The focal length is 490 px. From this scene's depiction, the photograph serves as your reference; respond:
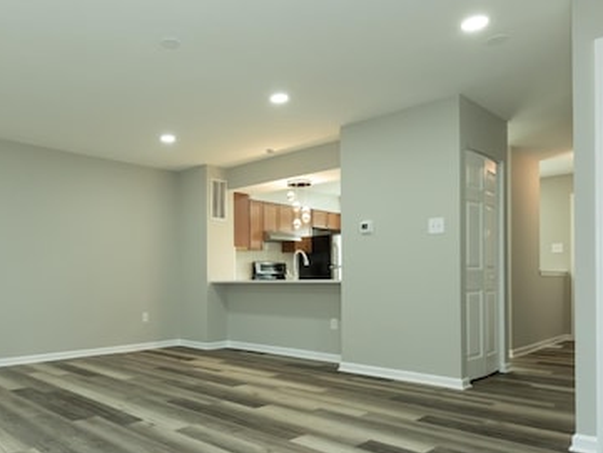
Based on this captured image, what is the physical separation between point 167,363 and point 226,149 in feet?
8.42

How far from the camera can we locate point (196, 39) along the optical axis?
318 centimetres

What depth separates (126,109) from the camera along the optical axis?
14.0ft

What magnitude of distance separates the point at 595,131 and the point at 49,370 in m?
4.74

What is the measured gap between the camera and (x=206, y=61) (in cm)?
350

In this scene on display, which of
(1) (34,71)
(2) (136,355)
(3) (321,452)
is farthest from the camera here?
(2) (136,355)

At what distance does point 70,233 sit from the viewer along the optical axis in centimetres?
542

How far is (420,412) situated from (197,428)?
1556 mm

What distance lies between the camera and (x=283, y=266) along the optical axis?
24.7 feet

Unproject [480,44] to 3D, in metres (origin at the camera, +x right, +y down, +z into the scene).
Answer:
(1.13, -1.17, 3.59)

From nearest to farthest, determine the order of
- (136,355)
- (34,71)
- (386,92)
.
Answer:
(34,71) < (386,92) < (136,355)

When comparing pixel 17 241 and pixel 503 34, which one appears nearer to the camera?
pixel 503 34

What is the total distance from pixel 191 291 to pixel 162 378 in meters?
2.30

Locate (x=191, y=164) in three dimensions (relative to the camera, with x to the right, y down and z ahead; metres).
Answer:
(-1.50, -0.81, 6.44)

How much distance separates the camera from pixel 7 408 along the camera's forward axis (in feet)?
10.1

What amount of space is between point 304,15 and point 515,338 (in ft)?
15.6

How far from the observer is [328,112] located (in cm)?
470

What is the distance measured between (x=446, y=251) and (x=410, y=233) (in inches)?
14.3

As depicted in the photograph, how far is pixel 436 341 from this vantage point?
436 centimetres

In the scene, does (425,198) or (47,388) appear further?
(425,198)

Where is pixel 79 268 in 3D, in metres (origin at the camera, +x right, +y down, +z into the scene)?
(-2.67, 0.50, 5.46)

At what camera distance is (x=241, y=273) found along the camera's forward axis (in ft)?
25.2

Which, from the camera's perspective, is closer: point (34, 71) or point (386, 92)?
point (34, 71)
